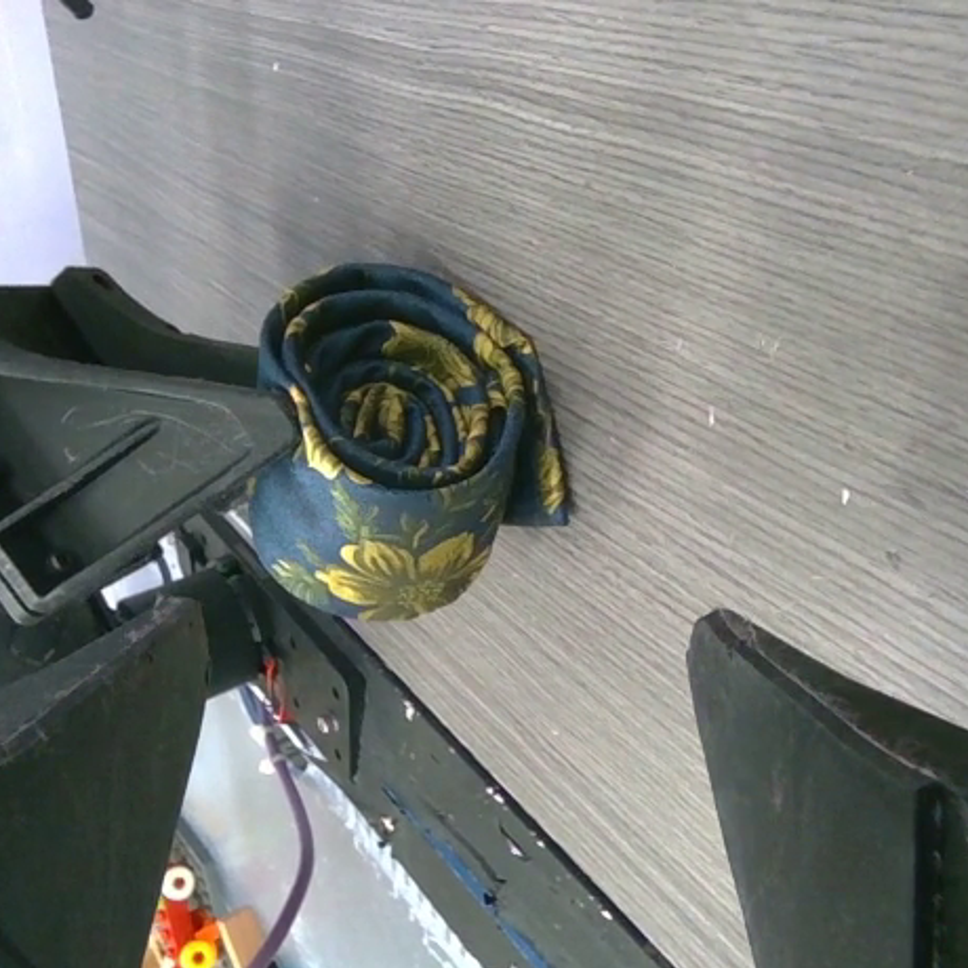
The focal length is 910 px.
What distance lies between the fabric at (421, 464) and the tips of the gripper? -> ~93 mm
